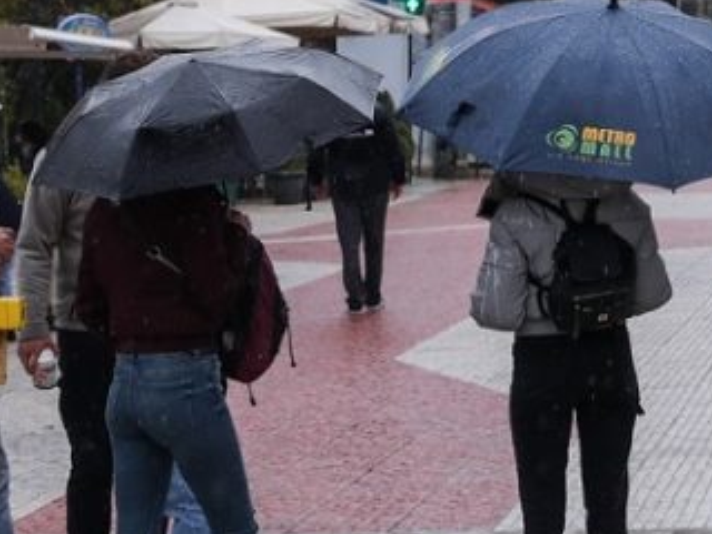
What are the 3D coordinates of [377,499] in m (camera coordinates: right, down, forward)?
(0.09, 1.00, 11.75)

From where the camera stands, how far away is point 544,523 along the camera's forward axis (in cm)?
784

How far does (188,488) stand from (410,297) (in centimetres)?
1284

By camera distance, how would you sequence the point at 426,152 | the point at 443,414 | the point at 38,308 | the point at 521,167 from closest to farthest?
1. the point at 521,167
2. the point at 38,308
3. the point at 443,414
4. the point at 426,152

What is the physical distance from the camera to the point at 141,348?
7516 mm

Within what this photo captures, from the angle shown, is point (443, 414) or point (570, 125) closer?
point (570, 125)

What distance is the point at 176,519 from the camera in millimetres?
8811

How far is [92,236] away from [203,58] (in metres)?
0.59

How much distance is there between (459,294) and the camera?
841 inches

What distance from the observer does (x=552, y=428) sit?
7.72 meters

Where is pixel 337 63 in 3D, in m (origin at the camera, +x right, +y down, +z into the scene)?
(-0.05, -0.59, 7.88)

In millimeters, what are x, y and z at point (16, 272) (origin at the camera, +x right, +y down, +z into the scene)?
(-1116, 18, 8961)

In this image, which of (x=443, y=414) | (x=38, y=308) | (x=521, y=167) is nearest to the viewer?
(x=521, y=167)

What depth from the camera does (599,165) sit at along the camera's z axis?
7340 mm

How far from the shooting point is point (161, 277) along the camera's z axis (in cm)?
751

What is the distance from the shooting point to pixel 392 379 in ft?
52.5

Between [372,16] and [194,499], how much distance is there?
25.1 metres

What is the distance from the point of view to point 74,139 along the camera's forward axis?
24.7 feet

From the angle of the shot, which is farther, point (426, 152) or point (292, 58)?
point (426, 152)

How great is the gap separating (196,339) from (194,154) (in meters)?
0.54

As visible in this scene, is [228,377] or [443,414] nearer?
[228,377]

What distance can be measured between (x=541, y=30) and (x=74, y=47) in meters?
18.0

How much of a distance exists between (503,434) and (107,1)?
21.3 m
